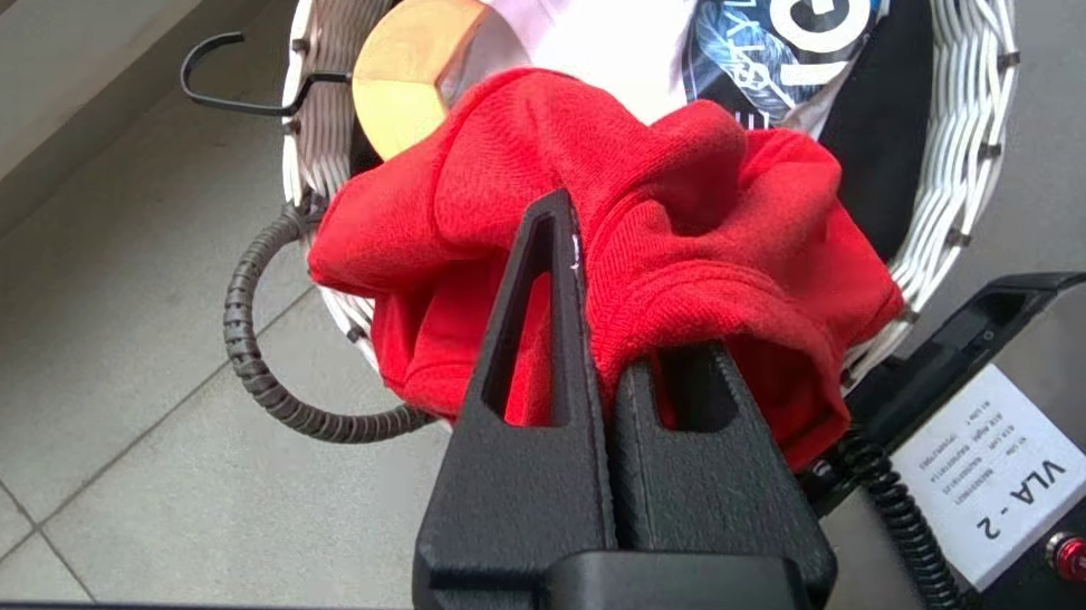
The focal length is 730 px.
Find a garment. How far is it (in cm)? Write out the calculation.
Location: (875, 131)
Opposite edges: (834, 99), (927, 117)
Apparent size = sqrt((927 - 834)**2 + (117 - 99)**2) = 95 px
True size ~ 4.8 cm
Depth = focal length * true size / apparent size = 730 * 4.8 / 95 = 36.9 cm
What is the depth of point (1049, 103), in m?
0.656
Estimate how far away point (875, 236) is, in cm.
36.0
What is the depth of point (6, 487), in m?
0.703
